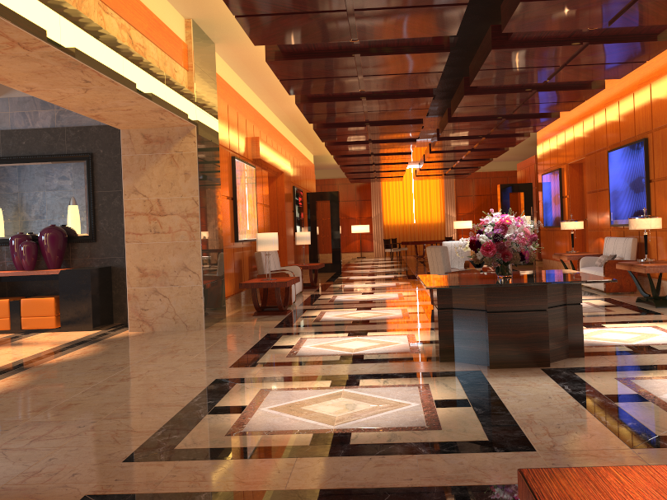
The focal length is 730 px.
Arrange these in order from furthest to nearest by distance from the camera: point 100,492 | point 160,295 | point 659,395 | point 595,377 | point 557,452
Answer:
point 160,295
point 595,377
point 659,395
point 557,452
point 100,492

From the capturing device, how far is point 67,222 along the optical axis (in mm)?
11015

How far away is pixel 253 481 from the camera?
12.2 ft

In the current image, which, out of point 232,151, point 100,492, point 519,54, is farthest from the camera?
point 232,151

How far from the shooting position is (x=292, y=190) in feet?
66.8

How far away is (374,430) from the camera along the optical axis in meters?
4.55

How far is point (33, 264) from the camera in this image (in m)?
10.6

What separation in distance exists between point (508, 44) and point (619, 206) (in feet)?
20.1

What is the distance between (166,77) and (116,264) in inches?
142

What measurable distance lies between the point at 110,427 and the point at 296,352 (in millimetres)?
2956

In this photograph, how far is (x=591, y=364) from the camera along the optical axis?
20.7 feet

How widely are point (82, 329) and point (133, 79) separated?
170 inches

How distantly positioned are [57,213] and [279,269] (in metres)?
4.85

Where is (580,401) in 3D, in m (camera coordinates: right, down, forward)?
(1.71, 1.05, 5.03)

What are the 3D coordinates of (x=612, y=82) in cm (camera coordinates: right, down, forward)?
(527, -316, 1360)

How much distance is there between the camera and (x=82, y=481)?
384 centimetres

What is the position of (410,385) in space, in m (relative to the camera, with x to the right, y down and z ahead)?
(0.61, 1.07, 5.81)

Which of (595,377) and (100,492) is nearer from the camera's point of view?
(100,492)

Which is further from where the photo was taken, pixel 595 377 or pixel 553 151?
pixel 553 151

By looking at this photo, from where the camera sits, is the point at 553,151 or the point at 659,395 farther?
the point at 553,151

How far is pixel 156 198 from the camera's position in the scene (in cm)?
987

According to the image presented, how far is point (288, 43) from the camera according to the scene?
25.5 feet

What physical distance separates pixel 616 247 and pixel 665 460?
32.1ft
